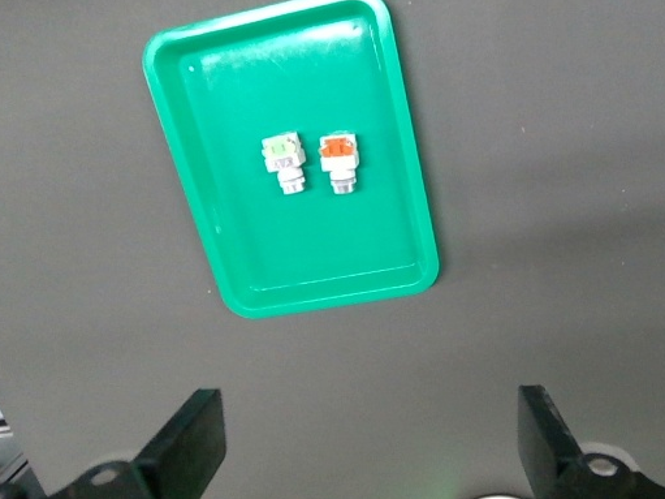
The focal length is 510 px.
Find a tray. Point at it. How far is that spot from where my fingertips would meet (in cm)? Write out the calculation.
Where the fingertips would meet: pixel (373, 420), depth: about 16.4 cm
Tray: pixel (310, 67), depth: about 53.8 cm
Forward = object depth - fingertip depth = 53.8 - 16.4 = 37.4 cm
Right of the fingertips: about -9.1 cm
Down from the fingertips: about -23.6 cm
Total distance = sqrt(forward^2 + right^2 + down^2) = sqrt(37.4^2 + (-9.1)^2 + (-23.6)^2) = 45.2 cm
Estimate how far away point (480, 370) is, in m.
0.64
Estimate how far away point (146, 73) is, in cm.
52.8
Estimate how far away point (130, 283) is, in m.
0.64
